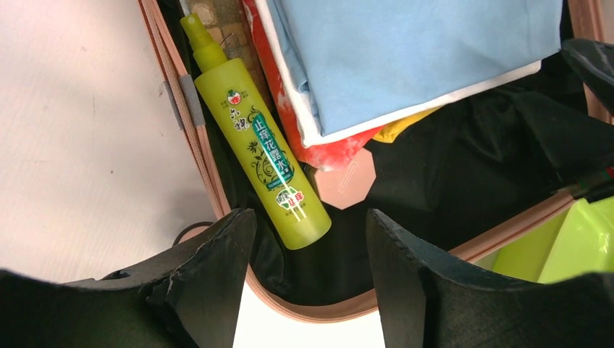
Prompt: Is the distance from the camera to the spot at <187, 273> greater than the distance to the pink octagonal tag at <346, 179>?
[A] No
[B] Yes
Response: A

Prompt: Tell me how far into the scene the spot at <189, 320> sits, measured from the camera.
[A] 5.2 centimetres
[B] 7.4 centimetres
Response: B

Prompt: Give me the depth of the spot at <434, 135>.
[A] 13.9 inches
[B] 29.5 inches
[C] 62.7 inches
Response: A

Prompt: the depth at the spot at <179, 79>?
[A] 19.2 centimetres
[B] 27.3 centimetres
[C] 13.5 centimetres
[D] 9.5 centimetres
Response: A

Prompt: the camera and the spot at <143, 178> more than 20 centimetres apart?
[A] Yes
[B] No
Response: A

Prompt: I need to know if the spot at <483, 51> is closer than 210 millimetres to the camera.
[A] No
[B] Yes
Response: A

